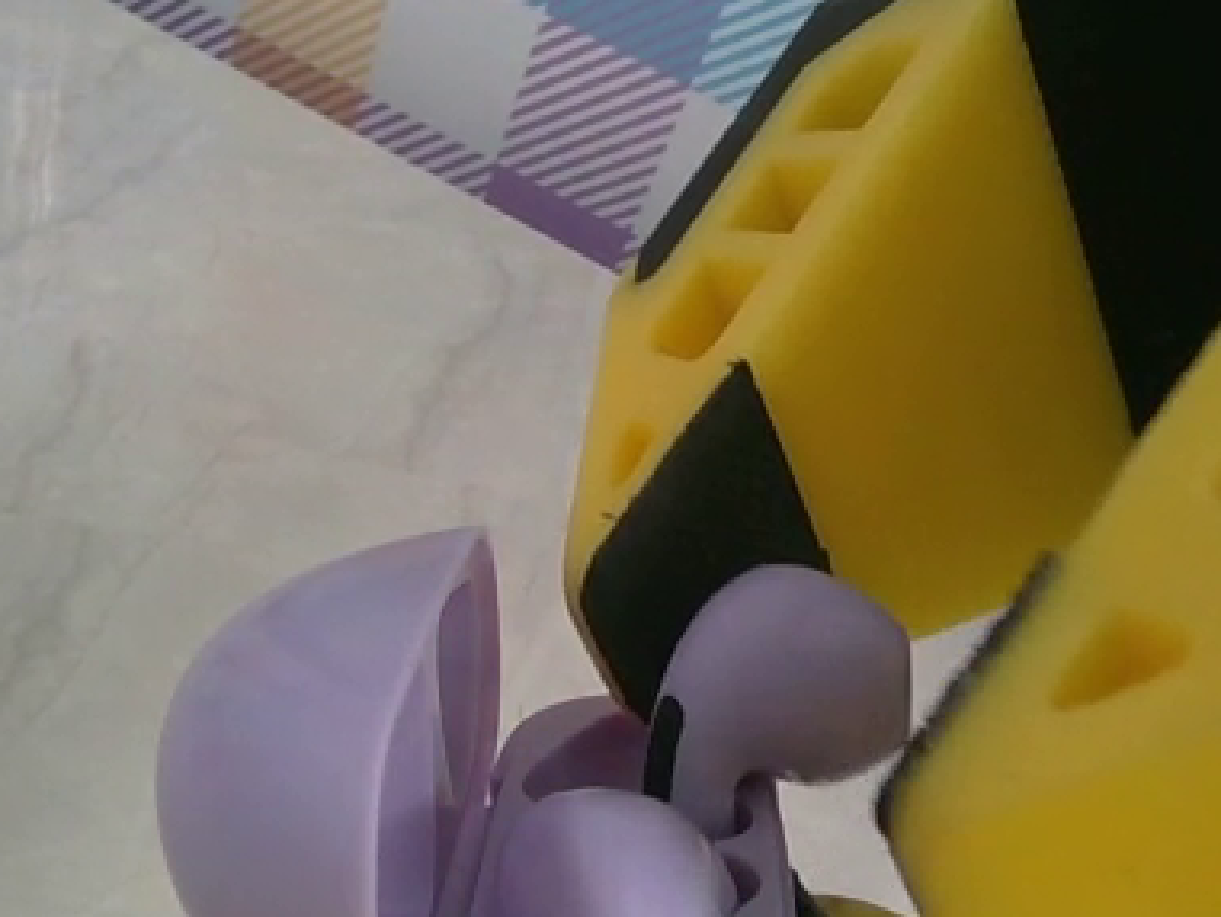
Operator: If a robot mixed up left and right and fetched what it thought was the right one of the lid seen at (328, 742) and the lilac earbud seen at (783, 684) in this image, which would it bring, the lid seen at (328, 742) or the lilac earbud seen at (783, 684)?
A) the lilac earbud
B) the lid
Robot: B
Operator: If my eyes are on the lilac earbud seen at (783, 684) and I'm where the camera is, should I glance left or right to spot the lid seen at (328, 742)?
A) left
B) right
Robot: A
